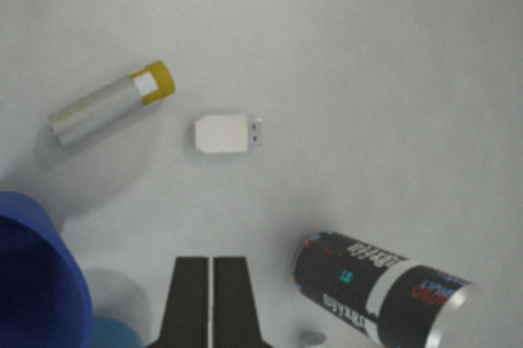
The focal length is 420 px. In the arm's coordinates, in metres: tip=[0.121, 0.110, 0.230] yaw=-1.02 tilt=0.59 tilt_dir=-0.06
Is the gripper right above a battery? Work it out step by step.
Battery: at (111, 104)
Going straight down, the gripper lands at: (118, 194)
Error right in the picture ≈ -0.006 m
Error up in the picture ≈ 0.051 m
Picture right, in the arm's axes = (cos(yaw), sin(yaw)) = (cos(-1.02), sin(-1.02)) = (0.523, -0.852)
Picture up, in the arm's axes = (-sin(yaw), cos(yaw)) = (0.852, 0.523)
Move = error right * picture right + error up * picture up = -0.006 * (0.523, -0.852) + 0.051 * (0.852, 0.523) = (0.040, 0.032) m
Target = tip + move = (0.121, 0.110) + (0.040, 0.032) = (0.161, 0.142) m
Length of the move = sqrt(0.040^2 + 0.032^2) = 0.051 m
Lined up (within 0.02 m)? 0.051 >= 0.02, so no
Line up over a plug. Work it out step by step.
Plug: at (224, 134)
Going straight down, the gripper lands at: (118, 194)
Error right in the picture ≈ 0.061 m
Error up in the picture ≈ 0.035 m
Picture right, in the arm's axes = (cos(yaw), sin(yaw)) = (cos(-1.02), sin(-1.02)) = (0.523, -0.852)
Picture up, in the arm's axes = (-sin(yaw), cos(yaw)) = (0.852, 0.523)
Move = error right * picture right + error up * picture up = 0.061 * (0.523, -0.852) + 0.035 * (0.852, 0.523) = (0.062, -0.034) m
Target = tip + move = (0.121, 0.110) + (0.062, -0.034) = (0.183, 0.076) m
Length of the move = sqrt(0.062^2 + (-0.034)^2) = 0.071 m
Lined up before the move (within 0.02 m)? 0.071 >= 0.02, so no
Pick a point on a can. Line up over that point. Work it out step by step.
Can: at (393, 301)
Going straight down, the gripper lands at: (118, 194)
Error right in the picture ≈ 0.122 m
Error up in the picture ≈ -0.047 m
Picture right, in the arm's axes = (cos(yaw), sin(yaw)) = (cos(-1.02), sin(-1.02)) = (0.523, -0.852)
Picture up, in the arm's axes = (-sin(yaw), cos(yaw)) = (0.852, 0.523)
Move = error right * picture right + error up * picture up = 0.122 * (0.523, -0.852) + (-0.047) * (0.852, 0.523) = (0.024, -0.129) m
Target = tip + move = (0.121, 0.110) + (0.024, -0.129) = (0.145, -0.019) m
Length of the move = sqrt(0.024^2 + (-0.129)^2) = 0.131 m
Lined up before the move (within 0.02 m)? 0.131 >= 0.02, so no
